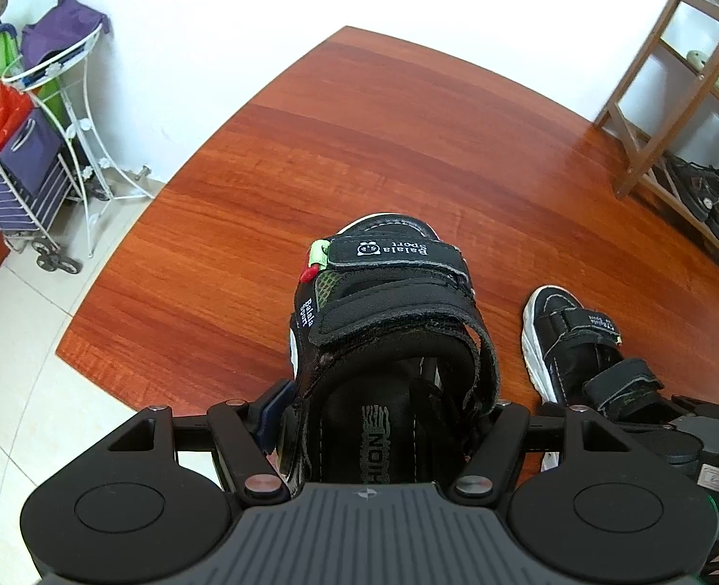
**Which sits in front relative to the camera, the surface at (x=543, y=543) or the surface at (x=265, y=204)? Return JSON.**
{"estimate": "surface at (x=543, y=543)"}

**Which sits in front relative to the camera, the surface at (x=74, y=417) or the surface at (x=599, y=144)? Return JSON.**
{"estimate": "surface at (x=599, y=144)"}

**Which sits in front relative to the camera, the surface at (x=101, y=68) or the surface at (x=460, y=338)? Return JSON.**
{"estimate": "surface at (x=460, y=338)"}

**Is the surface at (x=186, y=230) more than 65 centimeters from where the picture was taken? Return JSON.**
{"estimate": false}

